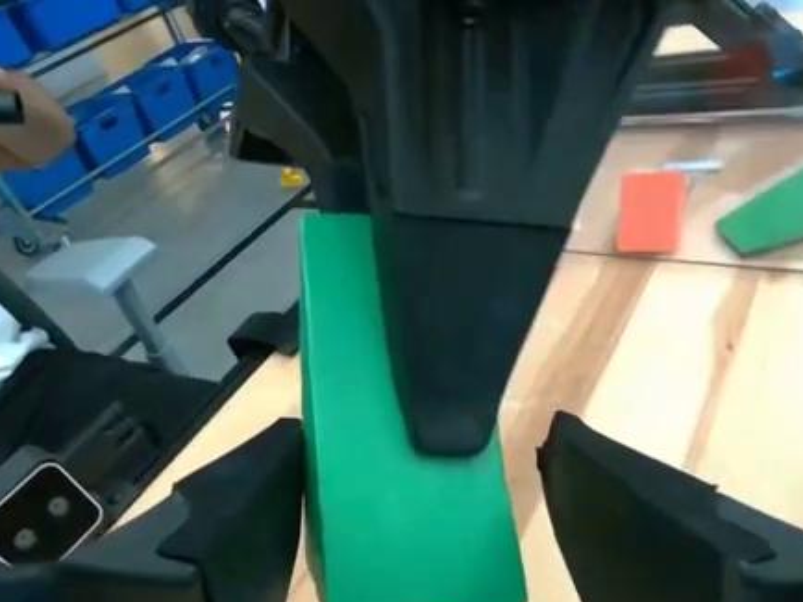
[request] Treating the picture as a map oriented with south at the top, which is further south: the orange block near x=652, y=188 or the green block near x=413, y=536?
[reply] The orange block
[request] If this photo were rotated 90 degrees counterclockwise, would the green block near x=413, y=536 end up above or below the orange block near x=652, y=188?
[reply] Below
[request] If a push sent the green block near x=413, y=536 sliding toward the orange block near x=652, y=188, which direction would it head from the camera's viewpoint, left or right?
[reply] Right
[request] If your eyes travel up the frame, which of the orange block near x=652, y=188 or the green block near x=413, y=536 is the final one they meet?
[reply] The orange block
